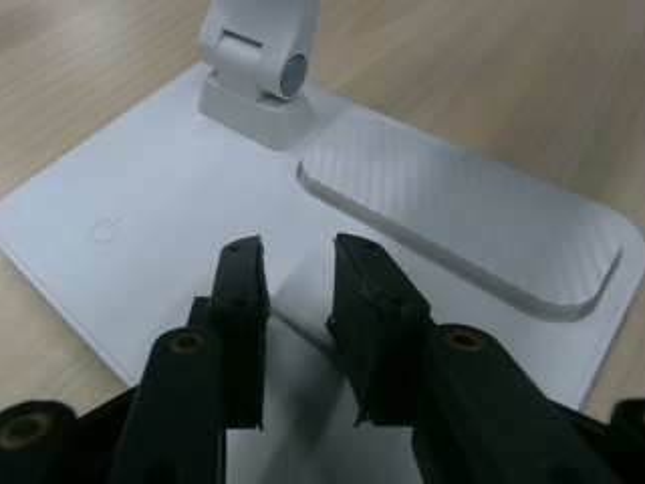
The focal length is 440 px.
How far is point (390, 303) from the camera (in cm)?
7.1
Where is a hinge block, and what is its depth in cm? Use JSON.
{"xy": [261, 77], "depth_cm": 13.9}
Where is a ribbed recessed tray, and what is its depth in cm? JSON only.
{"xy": [460, 212], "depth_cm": 12.2}
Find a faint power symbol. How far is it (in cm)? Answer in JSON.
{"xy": [103, 232], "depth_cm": 13.8}
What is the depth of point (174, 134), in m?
0.16
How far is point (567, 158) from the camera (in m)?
0.16
